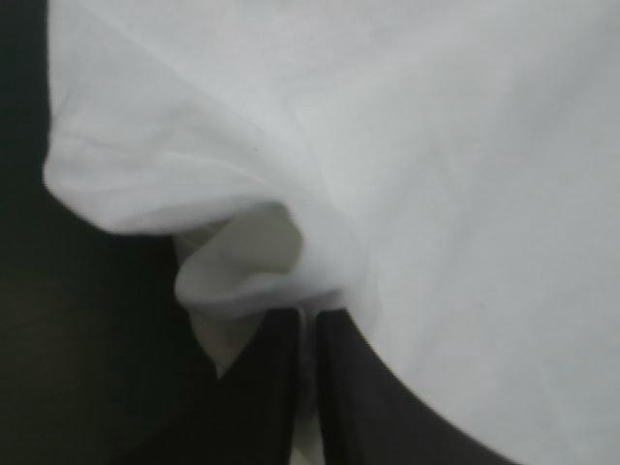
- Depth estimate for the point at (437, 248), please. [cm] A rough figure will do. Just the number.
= 17
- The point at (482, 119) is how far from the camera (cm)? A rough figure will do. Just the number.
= 16
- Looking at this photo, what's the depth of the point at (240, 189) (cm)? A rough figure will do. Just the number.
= 14
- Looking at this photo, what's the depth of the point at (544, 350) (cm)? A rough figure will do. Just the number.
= 19
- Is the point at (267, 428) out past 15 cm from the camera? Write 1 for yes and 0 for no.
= 0
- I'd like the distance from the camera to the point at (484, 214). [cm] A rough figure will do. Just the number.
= 17
